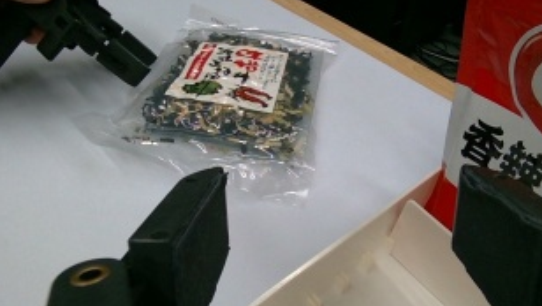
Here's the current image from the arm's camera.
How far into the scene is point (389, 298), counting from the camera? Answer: 24.6 cm
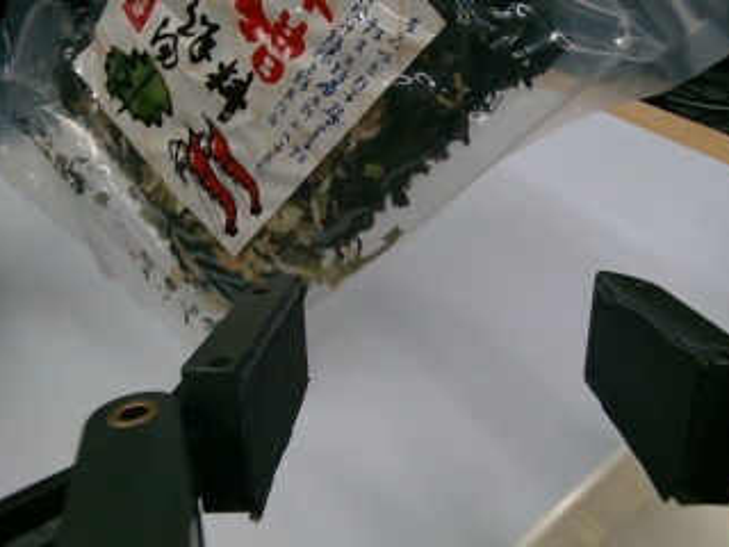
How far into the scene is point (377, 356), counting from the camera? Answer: 27.1 cm
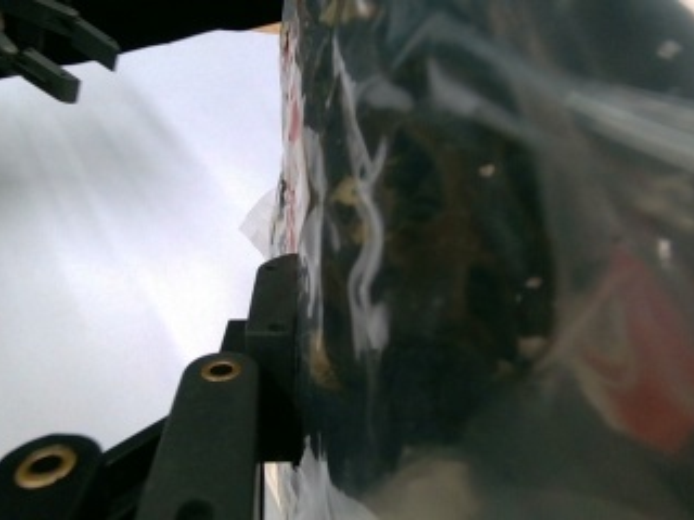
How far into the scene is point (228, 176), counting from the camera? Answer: 48.7 cm
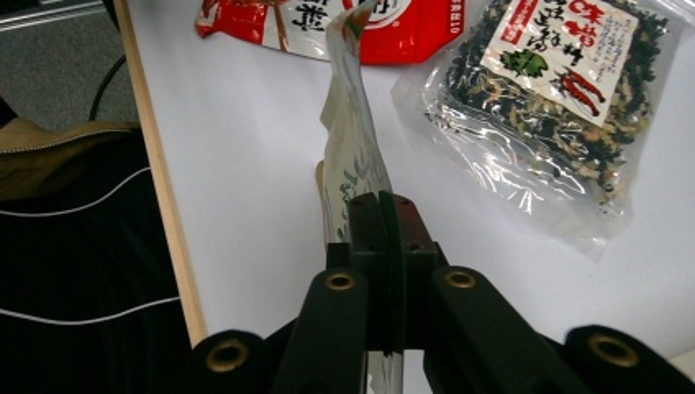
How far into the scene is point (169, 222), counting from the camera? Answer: 24.3 cm
